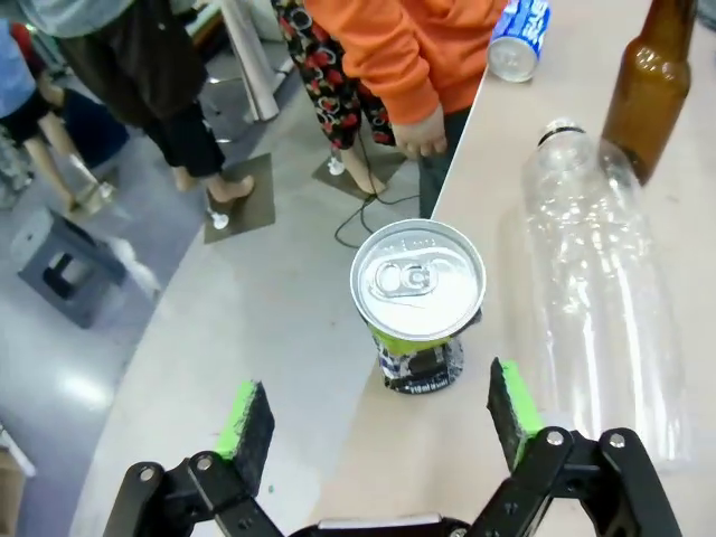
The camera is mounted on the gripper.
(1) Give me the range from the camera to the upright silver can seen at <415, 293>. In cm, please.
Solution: 14.9
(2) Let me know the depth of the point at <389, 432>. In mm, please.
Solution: 227
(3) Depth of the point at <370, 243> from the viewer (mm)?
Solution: 159
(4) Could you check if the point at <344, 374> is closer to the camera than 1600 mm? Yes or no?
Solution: Yes.
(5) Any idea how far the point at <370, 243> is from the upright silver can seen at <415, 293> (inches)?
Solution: 1.1
